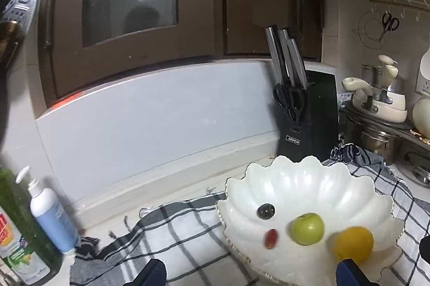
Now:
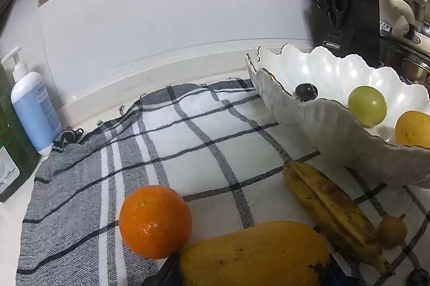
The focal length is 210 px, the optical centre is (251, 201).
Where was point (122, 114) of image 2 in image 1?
[128, 229]
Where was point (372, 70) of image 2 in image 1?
[325, 170]
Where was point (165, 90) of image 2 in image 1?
[159, 210]
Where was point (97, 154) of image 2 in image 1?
[118, 268]
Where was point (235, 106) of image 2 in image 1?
[213, 230]
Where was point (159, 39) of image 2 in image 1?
[147, 157]
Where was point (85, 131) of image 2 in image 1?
[101, 242]
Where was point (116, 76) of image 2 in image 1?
[116, 189]
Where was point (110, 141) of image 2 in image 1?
[126, 258]
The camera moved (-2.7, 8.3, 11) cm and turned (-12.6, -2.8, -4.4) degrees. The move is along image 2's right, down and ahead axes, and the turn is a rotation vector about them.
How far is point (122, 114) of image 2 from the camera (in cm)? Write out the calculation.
Same point in image 1: (128, 229)
Lens distortion: too large to triangulate
Depth by eye ≈ 24.6 cm
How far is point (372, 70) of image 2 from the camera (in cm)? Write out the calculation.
Same point in image 1: (325, 170)
Lens distortion: too large to triangulate
Depth by eye ≈ 25.1 cm
